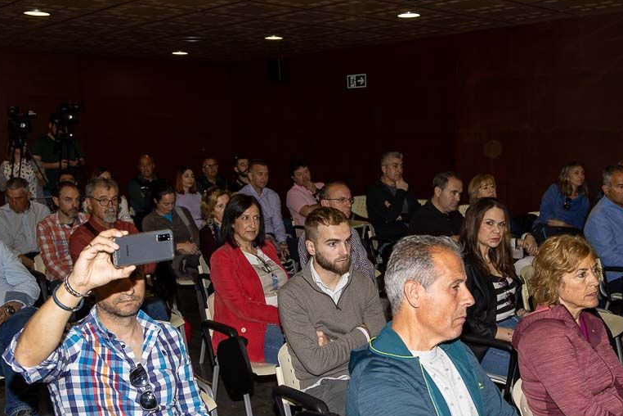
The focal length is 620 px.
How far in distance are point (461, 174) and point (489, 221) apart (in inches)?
223

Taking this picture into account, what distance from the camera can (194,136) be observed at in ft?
38.7

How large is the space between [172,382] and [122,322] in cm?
27

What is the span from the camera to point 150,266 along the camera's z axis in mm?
4443

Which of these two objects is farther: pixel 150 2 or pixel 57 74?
pixel 57 74

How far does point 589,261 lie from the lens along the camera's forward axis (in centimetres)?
233

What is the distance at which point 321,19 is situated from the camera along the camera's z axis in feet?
23.8

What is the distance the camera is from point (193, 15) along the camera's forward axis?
22.4 feet

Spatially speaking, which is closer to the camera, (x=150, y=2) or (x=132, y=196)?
(x=150, y=2)

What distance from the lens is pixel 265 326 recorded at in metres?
3.54

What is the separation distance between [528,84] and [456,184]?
3.80 m

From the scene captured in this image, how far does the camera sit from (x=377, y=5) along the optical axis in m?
6.44

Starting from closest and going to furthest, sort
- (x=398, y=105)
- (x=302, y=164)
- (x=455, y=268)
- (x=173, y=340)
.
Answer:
1. (x=455, y=268)
2. (x=173, y=340)
3. (x=302, y=164)
4. (x=398, y=105)

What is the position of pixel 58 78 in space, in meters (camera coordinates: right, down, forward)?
(-3.96, -2.02, 9.98)

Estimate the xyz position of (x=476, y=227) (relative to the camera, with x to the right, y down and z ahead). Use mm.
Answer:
(926, 110, 3483)

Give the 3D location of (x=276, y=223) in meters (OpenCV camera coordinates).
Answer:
(-0.36, 0.16, 6.48)

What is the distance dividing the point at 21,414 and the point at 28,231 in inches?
121

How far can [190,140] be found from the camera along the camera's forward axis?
1174 cm

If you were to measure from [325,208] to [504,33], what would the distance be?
609 centimetres

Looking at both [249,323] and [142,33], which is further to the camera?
[142,33]

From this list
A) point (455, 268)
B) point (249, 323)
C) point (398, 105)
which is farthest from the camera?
point (398, 105)

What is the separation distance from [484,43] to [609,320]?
552 cm

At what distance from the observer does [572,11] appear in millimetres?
7047
